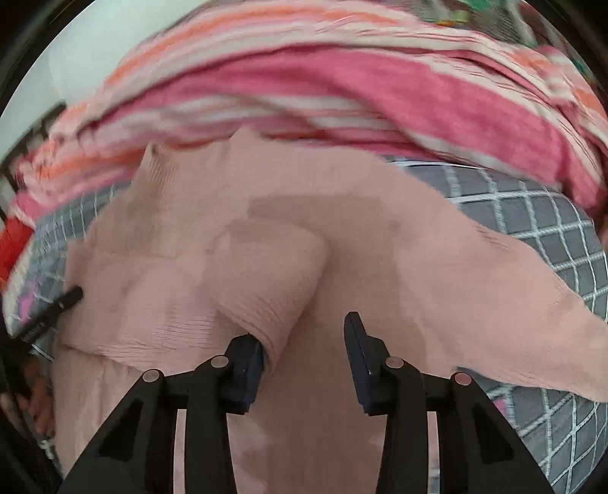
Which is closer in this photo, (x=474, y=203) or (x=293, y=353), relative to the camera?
(x=293, y=353)

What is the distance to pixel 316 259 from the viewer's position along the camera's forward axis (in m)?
0.140

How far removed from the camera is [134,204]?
0.641 ft

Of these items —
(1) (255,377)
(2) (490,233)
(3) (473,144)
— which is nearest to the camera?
(1) (255,377)

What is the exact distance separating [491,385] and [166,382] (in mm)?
177

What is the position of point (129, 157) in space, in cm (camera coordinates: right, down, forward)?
(-27.6, -15.5, 25.6)

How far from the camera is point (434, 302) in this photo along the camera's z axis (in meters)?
0.130

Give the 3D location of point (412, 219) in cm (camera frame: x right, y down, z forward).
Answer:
(7.6, -2.9, 15.9)

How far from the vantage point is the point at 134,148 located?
24.4cm

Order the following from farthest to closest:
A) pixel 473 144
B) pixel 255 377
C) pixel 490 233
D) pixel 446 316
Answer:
pixel 473 144 > pixel 490 233 > pixel 446 316 > pixel 255 377

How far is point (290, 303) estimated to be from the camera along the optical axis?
0.121 m

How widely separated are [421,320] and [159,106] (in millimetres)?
343

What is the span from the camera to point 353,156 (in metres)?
0.179

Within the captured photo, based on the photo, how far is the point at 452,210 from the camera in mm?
159

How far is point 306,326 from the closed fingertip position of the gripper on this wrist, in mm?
13

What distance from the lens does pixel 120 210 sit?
19.7 centimetres

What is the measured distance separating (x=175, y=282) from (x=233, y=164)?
0.366 feet

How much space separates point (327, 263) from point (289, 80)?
17.1 cm

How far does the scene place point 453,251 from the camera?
0.144 metres

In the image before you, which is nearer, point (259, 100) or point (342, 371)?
point (342, 371)

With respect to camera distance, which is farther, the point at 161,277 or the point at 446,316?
the point at 161,277

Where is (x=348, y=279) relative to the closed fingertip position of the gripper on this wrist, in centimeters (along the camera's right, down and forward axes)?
(2.4, -2.4, 1.7)

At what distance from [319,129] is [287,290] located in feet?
0.552

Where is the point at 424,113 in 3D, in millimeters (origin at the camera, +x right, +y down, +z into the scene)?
(104, -131, 161)

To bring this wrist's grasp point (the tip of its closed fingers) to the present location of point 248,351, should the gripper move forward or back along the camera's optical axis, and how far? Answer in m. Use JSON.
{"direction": "back", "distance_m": 0.044}

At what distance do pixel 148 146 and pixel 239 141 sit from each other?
11.0 cm

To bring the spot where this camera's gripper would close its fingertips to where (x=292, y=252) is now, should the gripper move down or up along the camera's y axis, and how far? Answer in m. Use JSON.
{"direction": "up", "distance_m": 0.040}
